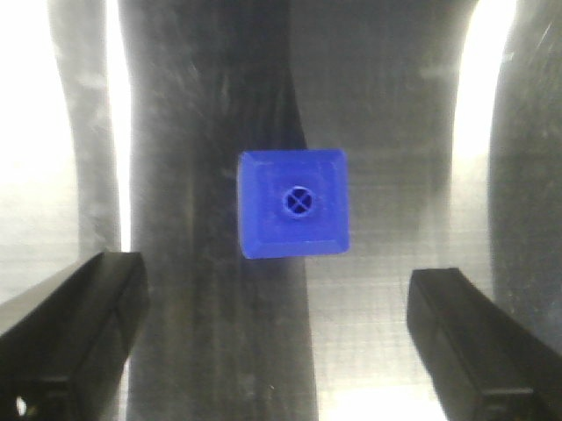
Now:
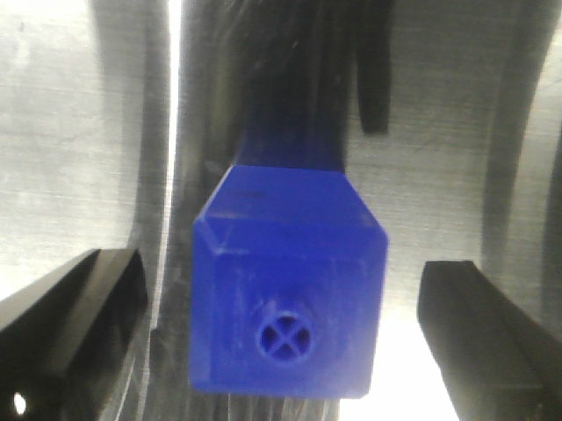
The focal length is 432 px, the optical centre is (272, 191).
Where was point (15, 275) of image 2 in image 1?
hidden
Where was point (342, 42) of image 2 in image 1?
[300, 95]
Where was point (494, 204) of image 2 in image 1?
[404, 178]
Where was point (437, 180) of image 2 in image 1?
[368, 167]
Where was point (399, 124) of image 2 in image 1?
[339, 137]
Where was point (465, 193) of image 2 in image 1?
[385, 173]
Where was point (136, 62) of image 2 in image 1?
[183, 115]
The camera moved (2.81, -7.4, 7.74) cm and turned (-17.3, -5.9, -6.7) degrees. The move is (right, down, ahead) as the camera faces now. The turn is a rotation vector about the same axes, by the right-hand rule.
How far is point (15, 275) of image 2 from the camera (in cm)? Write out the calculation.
Match in image 1: hidden, so can't triangulate
Depth ≈ 15.6 cm
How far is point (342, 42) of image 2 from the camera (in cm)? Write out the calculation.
Match in image 1: (300, 95)
Lens distortion: small
Corrected for the turn = (300, 95) rotated by (17.3, 5.9, 6.7) degrees = (373, -52)
Parallax in y = -52 − 42 = -94 px
Pixels from centre = -52 − 191 = -243 px
Depth = (focal length × move down − pixels from centre × move ahead) ÷ parallax = (432 × (-7.4) − (-243) × 7.74) ÷ (-94) = (-3196.8 − (-1880.82)) ÷ (-94) = -1315.98 ÷ (-94) = 14.0 cm
